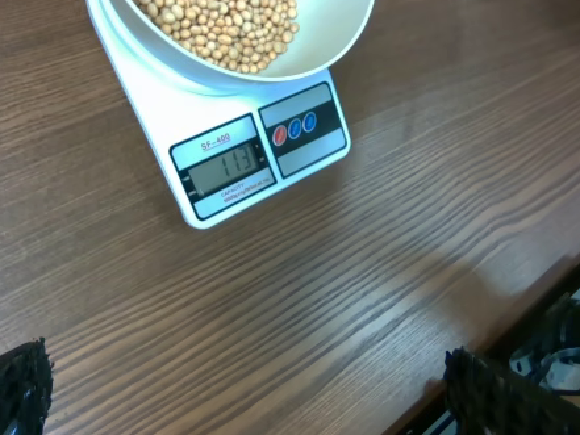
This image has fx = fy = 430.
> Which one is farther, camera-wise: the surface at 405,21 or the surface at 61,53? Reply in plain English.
The surface at 405,21 is further.
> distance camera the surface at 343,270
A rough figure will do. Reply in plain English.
Depth: 36 centimetres.
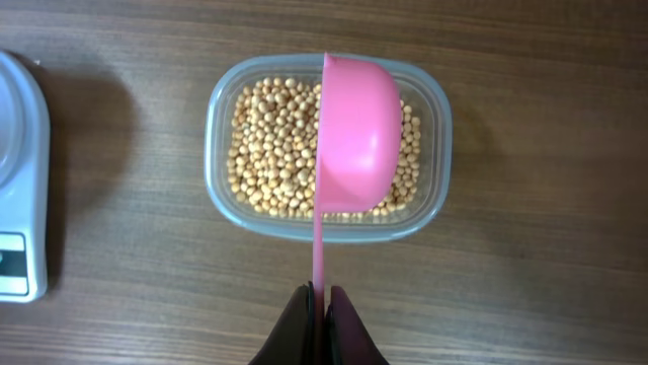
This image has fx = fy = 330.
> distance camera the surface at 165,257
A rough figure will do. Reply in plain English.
Depth: 29 centimetres.
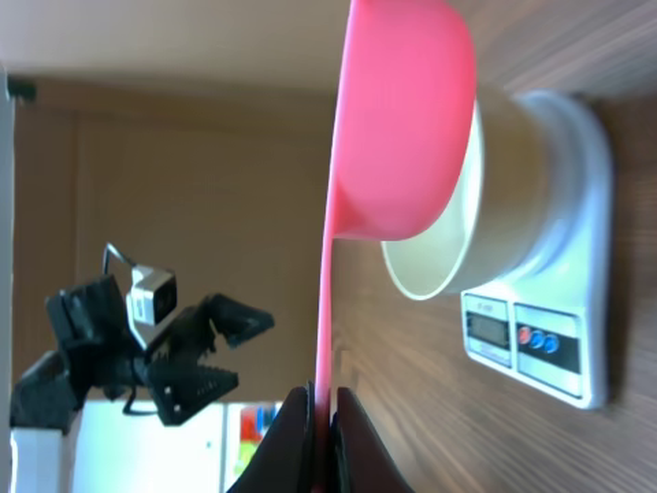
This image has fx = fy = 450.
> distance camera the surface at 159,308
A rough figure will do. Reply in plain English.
Depth: 43 centimetres.
